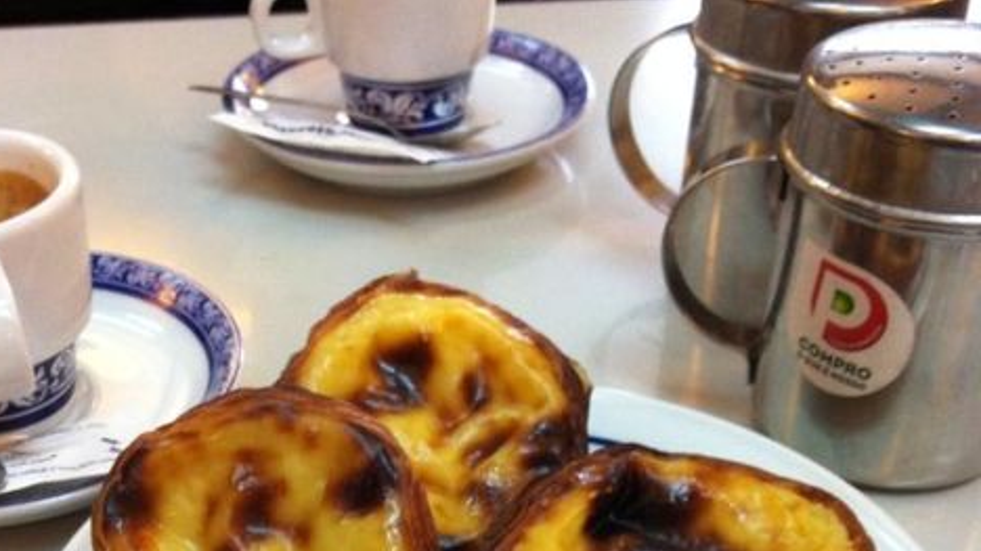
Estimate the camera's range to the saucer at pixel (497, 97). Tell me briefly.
It's roughly 700 millimetres from the lens.
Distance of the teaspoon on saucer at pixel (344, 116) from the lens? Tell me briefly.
Around 682 millimetres.
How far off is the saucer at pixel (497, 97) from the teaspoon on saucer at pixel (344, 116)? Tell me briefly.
approx 53 millimetres
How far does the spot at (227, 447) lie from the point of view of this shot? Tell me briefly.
About 476 millimetres from the camera.
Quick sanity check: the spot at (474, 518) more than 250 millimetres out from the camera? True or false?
True
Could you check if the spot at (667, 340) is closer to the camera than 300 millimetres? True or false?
False
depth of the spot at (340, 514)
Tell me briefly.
Estimated at 472 millimetres.
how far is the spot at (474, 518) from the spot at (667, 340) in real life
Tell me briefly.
Straight line: 133 millimetres.
